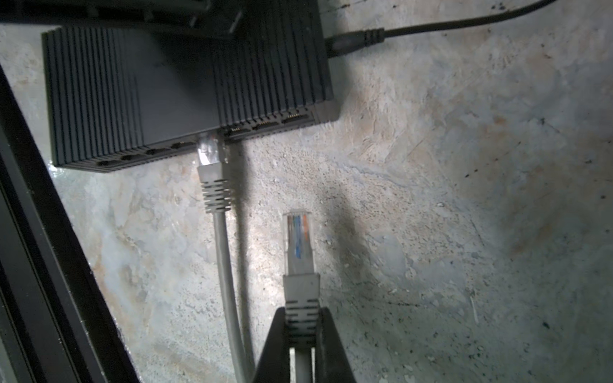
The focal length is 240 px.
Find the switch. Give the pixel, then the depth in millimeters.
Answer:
[172,83], 108 millimeters

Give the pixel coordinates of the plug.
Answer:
(297, 239)

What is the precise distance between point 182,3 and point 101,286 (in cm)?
15.1

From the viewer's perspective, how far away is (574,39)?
10.8cm

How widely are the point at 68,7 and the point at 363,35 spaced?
10.2 centimetres

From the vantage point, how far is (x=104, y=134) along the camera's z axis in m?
0.113

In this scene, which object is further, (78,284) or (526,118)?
(78,284)

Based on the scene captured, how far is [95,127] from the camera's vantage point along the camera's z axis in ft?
0.376

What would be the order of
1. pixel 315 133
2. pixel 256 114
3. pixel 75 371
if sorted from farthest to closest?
pixel 75 371 → pixel 315 133 → pixel 256 114

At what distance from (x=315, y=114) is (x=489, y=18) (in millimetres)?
89

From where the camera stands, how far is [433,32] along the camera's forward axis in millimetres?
116

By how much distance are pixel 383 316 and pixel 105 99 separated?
0.166m

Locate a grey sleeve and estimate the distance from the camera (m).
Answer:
[301,291], 0.086 m

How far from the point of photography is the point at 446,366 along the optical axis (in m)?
0.115

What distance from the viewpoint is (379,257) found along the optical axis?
0.392 feet

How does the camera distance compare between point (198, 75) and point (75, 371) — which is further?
point (75, 371)

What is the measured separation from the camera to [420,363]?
0.117m

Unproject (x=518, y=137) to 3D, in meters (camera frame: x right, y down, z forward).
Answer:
(0.096, -0.024, 0.111)

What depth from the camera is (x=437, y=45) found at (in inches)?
4.56

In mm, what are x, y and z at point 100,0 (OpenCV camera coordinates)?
(-62, -54, 70)
